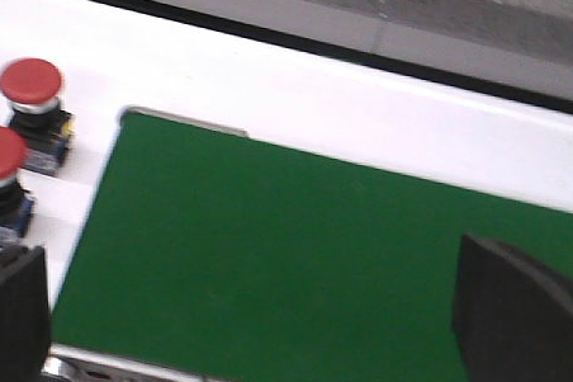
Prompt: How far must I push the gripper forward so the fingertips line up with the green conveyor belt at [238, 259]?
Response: Still 19.2 centimeters.

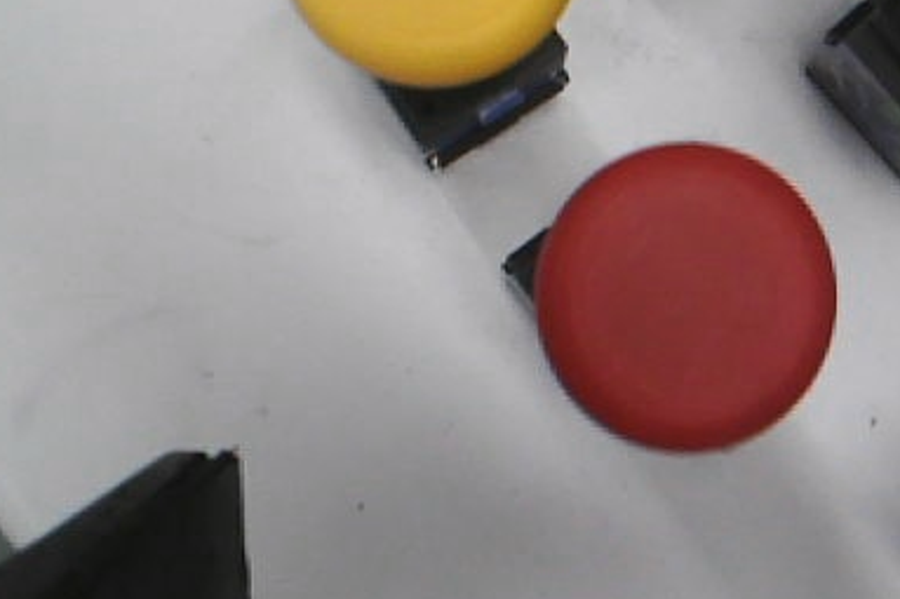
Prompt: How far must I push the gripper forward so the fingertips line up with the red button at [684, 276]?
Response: Still 3.7 centimeters.

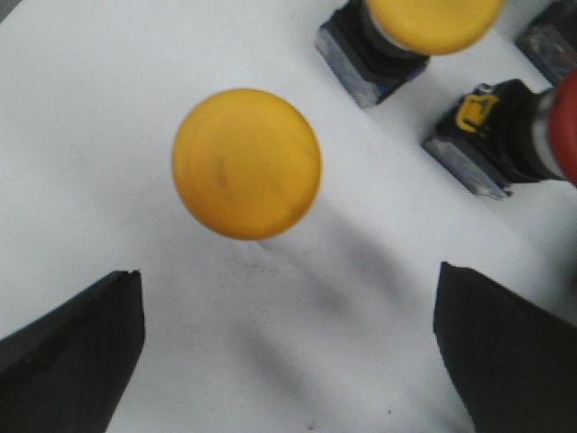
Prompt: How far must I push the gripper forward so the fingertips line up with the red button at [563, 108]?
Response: Still 2.2 centimeters.

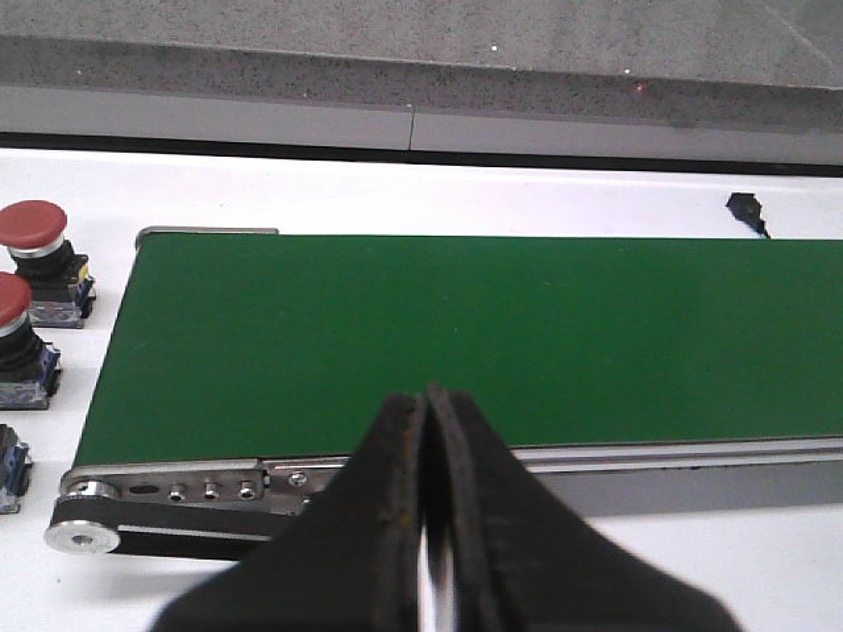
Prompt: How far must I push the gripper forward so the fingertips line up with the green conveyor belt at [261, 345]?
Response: Still 20.1 centimeters.

